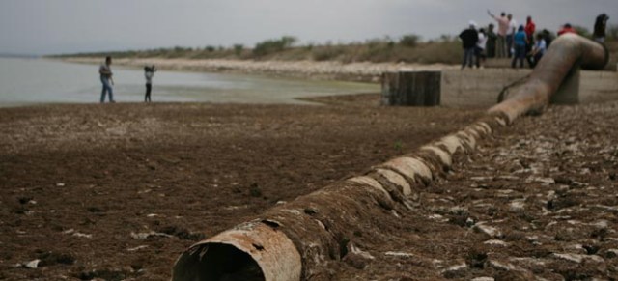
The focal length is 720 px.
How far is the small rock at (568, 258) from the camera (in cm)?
474.6
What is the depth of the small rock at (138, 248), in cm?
519.9
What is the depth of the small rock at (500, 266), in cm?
459.0
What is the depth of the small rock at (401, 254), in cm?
488.7
